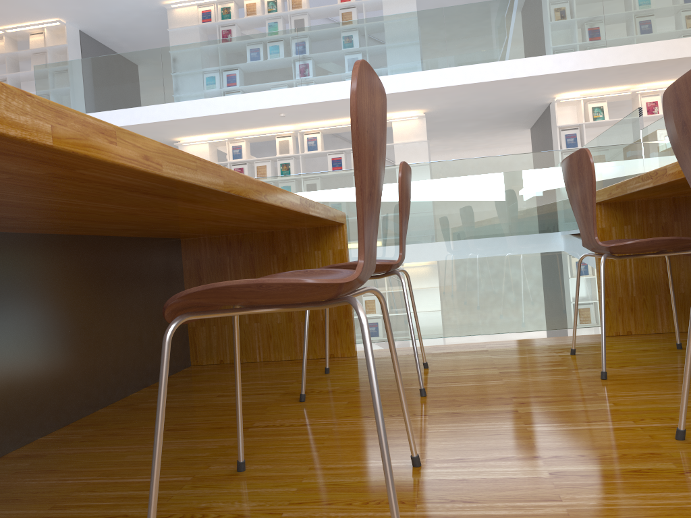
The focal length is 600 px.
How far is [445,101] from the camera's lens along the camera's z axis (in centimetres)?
785

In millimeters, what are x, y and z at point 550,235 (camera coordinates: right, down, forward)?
(879, -102, 2560)

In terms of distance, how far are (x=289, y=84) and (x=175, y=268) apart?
5.48 m

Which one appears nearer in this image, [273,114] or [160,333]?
[160,333]

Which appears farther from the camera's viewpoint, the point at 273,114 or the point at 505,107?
the point at 505,107

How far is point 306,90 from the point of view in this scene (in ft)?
24.2

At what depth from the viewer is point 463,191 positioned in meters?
2.58

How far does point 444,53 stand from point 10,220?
6.70 m

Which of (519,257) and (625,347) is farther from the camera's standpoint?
(519,257)

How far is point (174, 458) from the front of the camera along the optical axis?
1.35 metres

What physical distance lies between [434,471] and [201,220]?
3.08 ft

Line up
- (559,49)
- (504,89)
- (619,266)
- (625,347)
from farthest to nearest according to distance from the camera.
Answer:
(504,89) → (559,49) → (619,266) → (625,347)

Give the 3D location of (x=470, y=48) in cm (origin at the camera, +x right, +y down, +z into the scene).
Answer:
(150, -253, 718)

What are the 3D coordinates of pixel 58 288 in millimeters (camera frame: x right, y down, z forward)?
(-837, 86, 1745)

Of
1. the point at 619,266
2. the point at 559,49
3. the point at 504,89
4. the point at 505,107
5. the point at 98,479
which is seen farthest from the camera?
the point at 505,107

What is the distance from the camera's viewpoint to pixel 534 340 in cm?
255

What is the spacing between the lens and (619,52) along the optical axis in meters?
6.82

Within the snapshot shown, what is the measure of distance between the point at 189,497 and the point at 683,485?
0.86 meters

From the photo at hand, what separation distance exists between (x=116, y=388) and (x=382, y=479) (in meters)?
1.22

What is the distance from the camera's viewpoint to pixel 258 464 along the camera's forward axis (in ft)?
4.15

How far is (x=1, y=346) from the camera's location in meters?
1.50

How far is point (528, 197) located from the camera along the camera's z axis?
256cm

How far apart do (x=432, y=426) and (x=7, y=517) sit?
35.2 inches
